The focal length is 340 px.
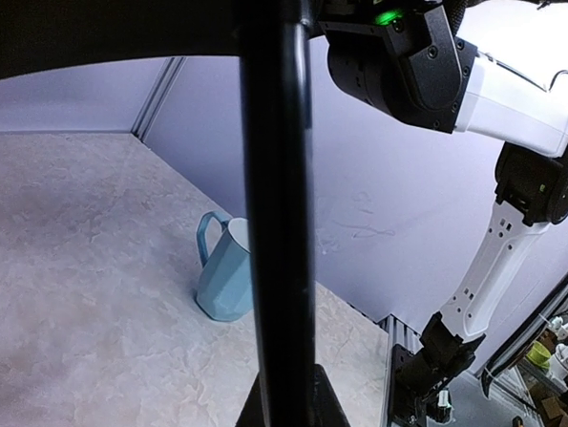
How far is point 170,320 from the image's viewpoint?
34.8 cm

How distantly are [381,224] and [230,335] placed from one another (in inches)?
15.89

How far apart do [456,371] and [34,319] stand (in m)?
0.52

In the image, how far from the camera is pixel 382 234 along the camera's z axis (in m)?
0.67

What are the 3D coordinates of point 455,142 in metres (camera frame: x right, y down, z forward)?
(0.335, -0.137, 0.590)

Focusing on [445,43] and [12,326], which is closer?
[445,43]

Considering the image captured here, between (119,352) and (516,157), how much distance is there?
1.525 feet

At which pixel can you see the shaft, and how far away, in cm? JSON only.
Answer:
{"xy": [278, 220], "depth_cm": 4.8}

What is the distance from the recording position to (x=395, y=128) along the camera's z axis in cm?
62.1

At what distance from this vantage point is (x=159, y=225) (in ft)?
1.60

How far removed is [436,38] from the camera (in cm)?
14.7

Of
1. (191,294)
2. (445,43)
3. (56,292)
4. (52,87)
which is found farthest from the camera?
(52,87)

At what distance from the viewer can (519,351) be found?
0.58m

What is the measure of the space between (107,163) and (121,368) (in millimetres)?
398

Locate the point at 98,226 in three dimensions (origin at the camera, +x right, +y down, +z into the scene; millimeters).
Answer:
(-244, 18, 400)

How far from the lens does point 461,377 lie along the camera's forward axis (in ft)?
1.95

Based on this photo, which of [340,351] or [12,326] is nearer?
[12,326]

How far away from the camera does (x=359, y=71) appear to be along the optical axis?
0.18m
